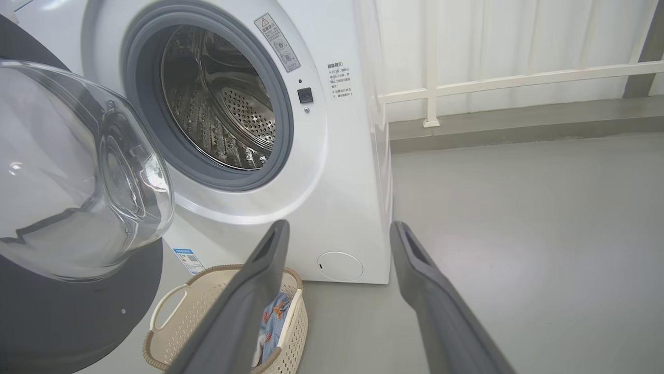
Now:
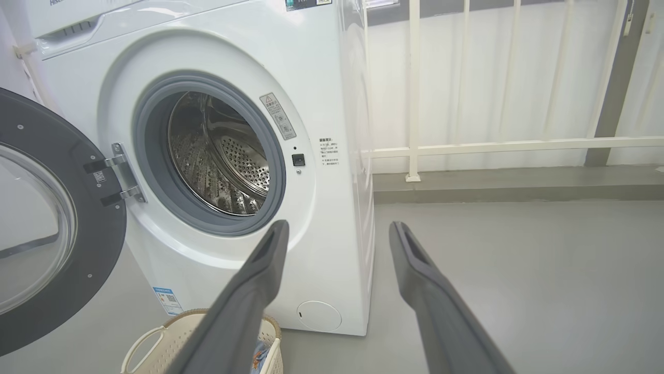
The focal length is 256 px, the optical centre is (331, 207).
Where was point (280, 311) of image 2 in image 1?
[300, 264]
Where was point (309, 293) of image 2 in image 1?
[328, 244]
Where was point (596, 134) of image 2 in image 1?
[641, 58]
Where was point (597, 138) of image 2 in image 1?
[642, 63]
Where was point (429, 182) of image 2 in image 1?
[449, 126]
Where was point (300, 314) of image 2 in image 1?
[320, 265]
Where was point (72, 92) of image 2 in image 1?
[54, 44]
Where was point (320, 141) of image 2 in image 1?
[329, 68]
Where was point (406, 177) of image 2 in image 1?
[424, 123]
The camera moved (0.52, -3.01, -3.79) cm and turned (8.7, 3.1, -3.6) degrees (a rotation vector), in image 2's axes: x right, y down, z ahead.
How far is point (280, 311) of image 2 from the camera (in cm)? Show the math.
Same point in image 1: (300, 264)
Lens distortion: small
Corrected for the turn = (300, 264) rotated by (-8.7, -3.1, 3.6) degrees = (279, 305)
Shift in y = 305 - 311 = -6 px, too small to triangulate
Depth ~ 62.9 cm
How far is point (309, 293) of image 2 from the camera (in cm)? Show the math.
Same point in image 1: (328, 244)
Lens distortion: small
Corrected for the turn = (328, 244) rotated by (-8.7, -3.1, 3.6) degrees = (310, 284)
Shift in y = 284 - 293 = -9 px, too small to triangulate
Depth ~ 58.0 cm
